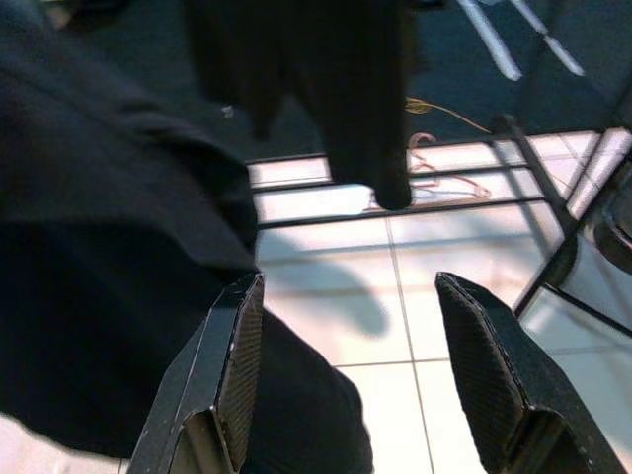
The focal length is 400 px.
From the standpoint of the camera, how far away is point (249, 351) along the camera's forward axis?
0.087 metres

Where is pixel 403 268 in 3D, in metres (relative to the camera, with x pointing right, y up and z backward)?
(0.203, -0.088, -0.924)

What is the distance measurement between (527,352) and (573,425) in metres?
0.014

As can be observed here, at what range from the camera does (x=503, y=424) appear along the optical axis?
0.236 feet

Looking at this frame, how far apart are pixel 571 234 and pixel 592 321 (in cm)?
24.2

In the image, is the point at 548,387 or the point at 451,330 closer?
the point at 548,387

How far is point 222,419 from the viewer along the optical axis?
69 mm

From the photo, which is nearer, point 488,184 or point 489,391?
point 489,391

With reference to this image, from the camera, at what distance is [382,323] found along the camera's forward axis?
2.800ft

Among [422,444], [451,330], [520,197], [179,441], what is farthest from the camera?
[520,197]

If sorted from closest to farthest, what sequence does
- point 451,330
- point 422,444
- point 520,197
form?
point 451,330, point 422,444, point 520,197

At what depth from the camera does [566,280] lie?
2.679 ft

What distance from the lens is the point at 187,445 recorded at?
6.4 cm

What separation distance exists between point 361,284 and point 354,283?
0.018 m

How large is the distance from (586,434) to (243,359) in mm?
61

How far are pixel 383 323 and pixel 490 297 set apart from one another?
0.793 metres

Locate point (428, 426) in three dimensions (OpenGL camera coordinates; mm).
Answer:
(207, -364, -732)

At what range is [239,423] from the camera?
0.076 meters

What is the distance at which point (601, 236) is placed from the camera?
21.04 inches

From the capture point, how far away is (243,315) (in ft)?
0.286

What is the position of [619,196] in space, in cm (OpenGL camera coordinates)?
(41.8, 4.7, -54.4)

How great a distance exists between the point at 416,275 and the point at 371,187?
37.2 centimetres

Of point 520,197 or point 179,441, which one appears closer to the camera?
point 179,441
